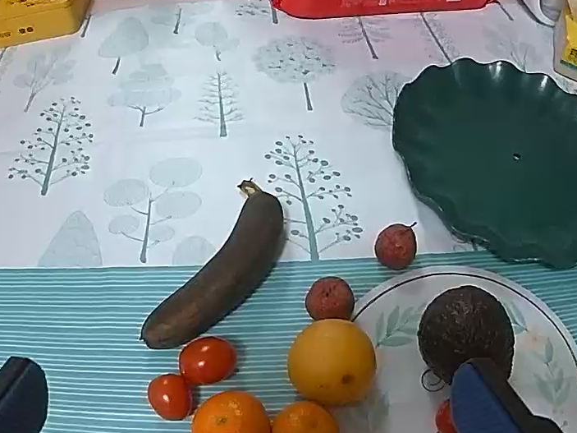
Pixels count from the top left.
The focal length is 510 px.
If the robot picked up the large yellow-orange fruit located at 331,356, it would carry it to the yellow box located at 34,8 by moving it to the left in the frame.
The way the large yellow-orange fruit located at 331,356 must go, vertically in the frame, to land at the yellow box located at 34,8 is up.
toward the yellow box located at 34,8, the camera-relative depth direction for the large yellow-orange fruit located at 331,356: farther
